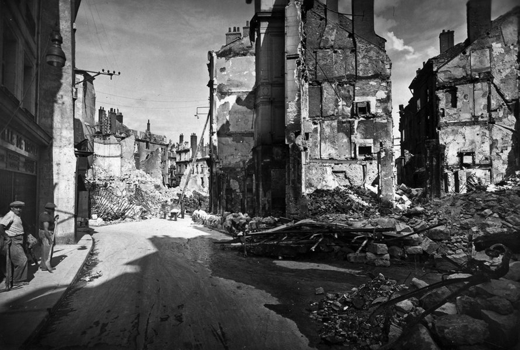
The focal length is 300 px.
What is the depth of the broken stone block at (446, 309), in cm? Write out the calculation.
Edge pixels: (433, 312), (457, 310)
True size: about 27.2 cm
Apparent size = sqrt((457 - 433)^2 + (312 - 310)^2) = 24 px
Depth = focal length * true size / apparent size = 300 * 27.2 / 24 = 340.0 cm
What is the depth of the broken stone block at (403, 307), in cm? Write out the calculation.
Edge pixels: (395, 306), (413, 306)
True size: about 25.4 cm
Apparent size = 413 - 395 = 18 px
Depth = focal length * true size / apparent size = 300 * 25.4 / 18 = 423.3 cm
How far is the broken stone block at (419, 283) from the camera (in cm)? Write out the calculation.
Edge pixels: (411, 278), (428, 285)
True size: about 25.2 cm
Apparent size = sqrt((428 - 411)^2 + (285 - 278)^2) = 18 px
Depth = focal length * true size / apparent size = 300 * 25.2 / 18 = 420.0 cm
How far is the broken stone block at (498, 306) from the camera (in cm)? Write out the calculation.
Edge pixels: (486, 301), (514, 309)
True size: about 28.8 cm
Apparent size = sqrt((514 - 486)^2 + (309 - 301)^2) = 29 px
Depth = focal length * true size / apparent size = 300 * 28.8 / 29 = 297.9 cm
